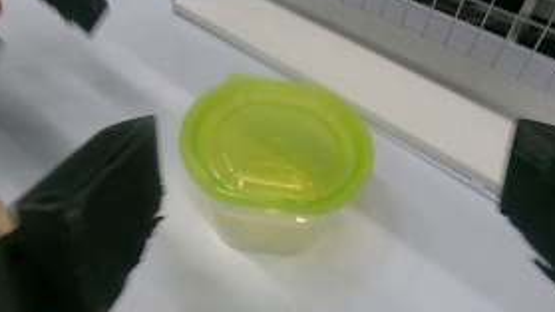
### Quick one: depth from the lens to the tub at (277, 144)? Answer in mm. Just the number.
253

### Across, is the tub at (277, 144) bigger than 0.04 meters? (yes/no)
Yes

